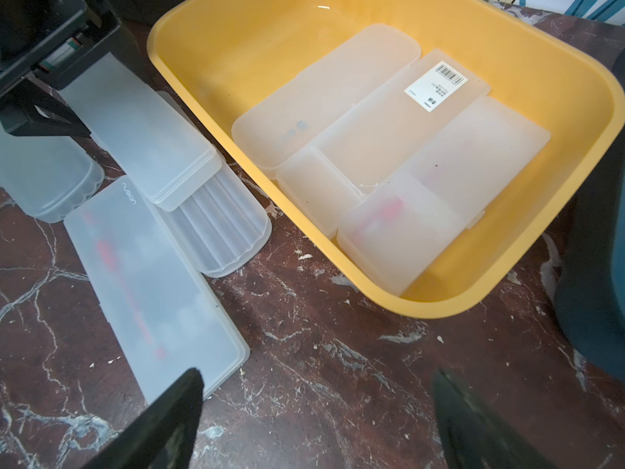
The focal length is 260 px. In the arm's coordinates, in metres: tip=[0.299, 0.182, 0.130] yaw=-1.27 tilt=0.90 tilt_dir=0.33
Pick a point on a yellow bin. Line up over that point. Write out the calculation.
Yellow bin: pixel (226, 49)
Where the gripper would land: (322, 372)
Gap right in the image: about -0.110 m
Gap up in the image: about 0.315 m
Image right, in the arm's axes = (cos(yaw), sin(yaw)) = (cos(-1.27), sin(-1.27)) = (0.296, -0.955)
Image up, in the arm's axes = (-sin(yaw), cos(yaw)) = (0.955, 0.296)
Move = gap right * image right + gap up * image up = -0.110 * (0.296, -0.955) + 0.315 * (0.955, 0.296) = (0.268, 0.198) m
Goal = tip + move = (0.299, 0.182) + (0.268, 0.198) = (0.567, 0.380) m
Length of the move = sqrt(0.268^2 + 0.198^2) = 0.333 m
Lined up to begin with (within 0.02 m)? 0.333 >= 0.02, so no
